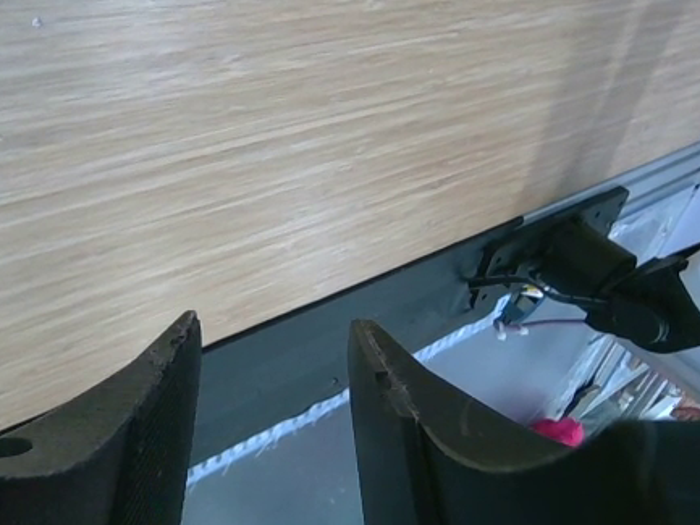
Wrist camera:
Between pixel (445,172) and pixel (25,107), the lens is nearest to pixel (25,107).
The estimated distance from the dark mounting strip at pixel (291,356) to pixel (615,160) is 353 millimetres.
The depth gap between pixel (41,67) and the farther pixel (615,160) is 376 millimetres.
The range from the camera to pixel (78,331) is 291 millimetres.
